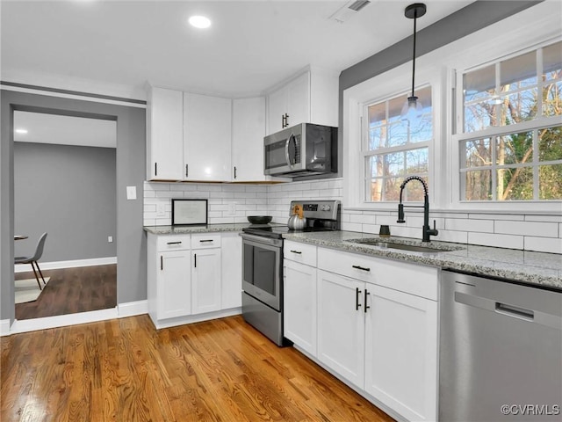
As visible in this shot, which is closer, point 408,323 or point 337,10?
point 408,323

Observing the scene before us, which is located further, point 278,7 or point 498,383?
point 278,7

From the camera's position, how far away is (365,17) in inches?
83.6

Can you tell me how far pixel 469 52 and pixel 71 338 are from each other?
12.1 feet

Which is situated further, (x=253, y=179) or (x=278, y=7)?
(x=253, y=179)

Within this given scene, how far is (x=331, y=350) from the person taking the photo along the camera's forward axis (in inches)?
84.9

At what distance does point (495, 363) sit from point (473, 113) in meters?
1.49

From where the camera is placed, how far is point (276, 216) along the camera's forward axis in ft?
13.1

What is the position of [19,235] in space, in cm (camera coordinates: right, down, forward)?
(-449, 42, 575)

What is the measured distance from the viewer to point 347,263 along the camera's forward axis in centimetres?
203

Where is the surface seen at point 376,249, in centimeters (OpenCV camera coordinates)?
(52, 21, 183)

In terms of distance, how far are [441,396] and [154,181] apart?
3069mm

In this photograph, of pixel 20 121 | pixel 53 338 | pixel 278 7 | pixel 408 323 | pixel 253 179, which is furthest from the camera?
pixel 20 121

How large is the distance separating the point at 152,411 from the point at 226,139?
2.59 m

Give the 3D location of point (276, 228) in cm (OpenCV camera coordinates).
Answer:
(-5, 17, 332)

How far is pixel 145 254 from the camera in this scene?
11.6 feet

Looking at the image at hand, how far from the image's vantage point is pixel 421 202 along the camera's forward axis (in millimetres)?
2391

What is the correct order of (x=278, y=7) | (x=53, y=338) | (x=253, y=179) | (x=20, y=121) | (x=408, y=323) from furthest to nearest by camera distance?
(x=20, y=121)
(x=253, y=179)
(x=53, y=338)
(x=278, y=7)
(x=408, y=323)

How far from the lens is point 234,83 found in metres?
3.31

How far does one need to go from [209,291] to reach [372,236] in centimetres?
167

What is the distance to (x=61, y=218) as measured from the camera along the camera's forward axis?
19.7 ft

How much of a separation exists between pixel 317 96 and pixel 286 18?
87 cm

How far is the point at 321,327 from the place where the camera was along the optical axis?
225 cm
